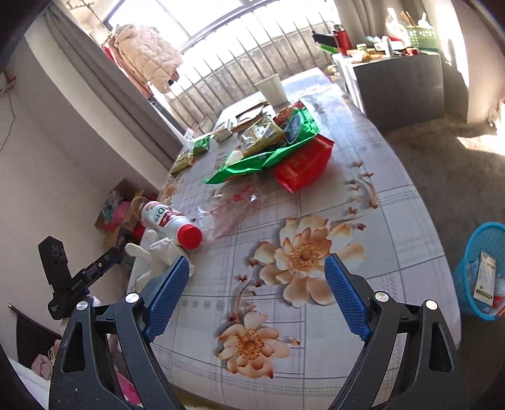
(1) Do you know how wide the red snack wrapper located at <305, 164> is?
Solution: 1.9 inches
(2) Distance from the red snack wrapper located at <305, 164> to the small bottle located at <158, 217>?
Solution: 10.7 inches
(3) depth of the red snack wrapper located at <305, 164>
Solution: 9.7 inches
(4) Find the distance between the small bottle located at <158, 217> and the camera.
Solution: 12.9 inches
